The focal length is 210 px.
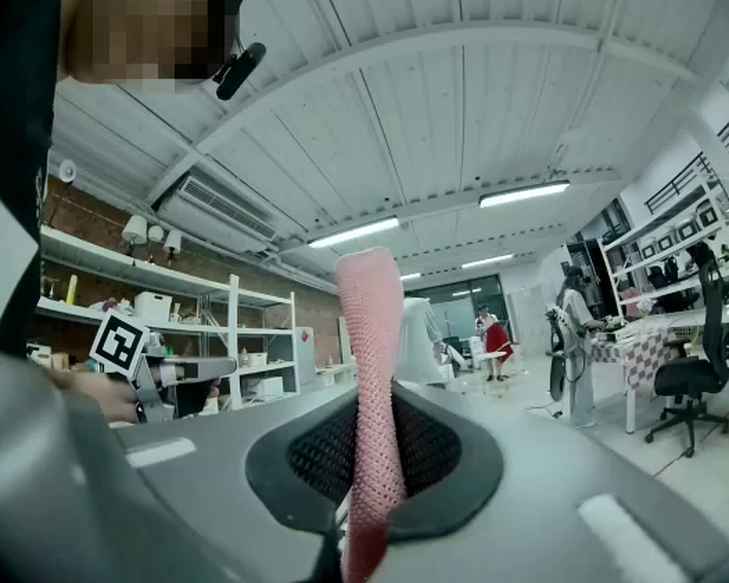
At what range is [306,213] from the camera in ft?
8.577

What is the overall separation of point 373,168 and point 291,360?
8.619ft

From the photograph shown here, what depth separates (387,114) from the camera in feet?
4.407

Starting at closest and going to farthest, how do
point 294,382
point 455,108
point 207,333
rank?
point 455,108, point 207,333, point 294,382

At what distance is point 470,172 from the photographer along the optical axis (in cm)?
202.2

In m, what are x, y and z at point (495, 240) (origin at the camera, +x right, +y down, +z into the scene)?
(2.763, -1.058, 3.849)

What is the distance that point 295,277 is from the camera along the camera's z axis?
12.391 feet

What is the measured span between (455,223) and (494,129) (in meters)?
1.833

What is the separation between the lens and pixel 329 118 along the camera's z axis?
1.347 m

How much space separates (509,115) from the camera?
1.248 m

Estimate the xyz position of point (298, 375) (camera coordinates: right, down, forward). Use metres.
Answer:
(-0.932, 1.197, 2.830)

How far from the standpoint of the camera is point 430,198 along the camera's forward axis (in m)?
2.488

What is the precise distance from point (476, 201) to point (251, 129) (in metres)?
2.520

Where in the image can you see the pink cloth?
[369,385]

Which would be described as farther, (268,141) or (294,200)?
(294,200)

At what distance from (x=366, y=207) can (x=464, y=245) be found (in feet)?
8.385

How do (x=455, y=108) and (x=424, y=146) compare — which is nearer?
(x=455, y=108)

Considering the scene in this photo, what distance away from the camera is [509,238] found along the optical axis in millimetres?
3740
